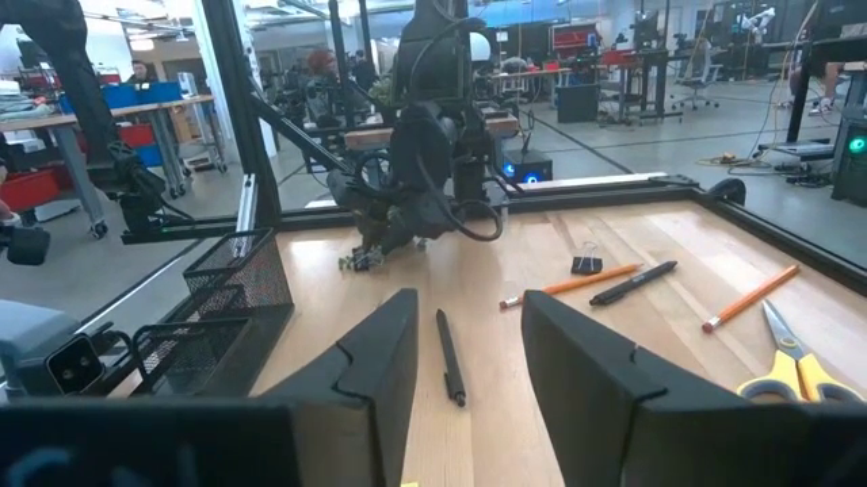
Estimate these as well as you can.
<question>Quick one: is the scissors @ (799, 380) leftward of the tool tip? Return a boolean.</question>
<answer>False</answer>
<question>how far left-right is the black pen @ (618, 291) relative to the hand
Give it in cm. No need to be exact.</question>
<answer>Right 18 cm</answer>
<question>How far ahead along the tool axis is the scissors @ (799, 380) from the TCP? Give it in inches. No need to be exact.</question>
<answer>7 in</answer>
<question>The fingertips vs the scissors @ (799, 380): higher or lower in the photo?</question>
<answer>Higher</answer>
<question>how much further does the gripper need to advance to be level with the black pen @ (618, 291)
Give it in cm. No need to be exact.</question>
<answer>32 cm</answer>
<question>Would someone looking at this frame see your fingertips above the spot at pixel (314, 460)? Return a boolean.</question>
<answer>True</answer>
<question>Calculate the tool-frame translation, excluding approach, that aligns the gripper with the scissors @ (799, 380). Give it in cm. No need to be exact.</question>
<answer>Right 25 cm, then down 15 cm</answer>
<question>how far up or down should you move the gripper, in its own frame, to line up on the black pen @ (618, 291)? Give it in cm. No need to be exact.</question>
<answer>Down 15 cm</answer>
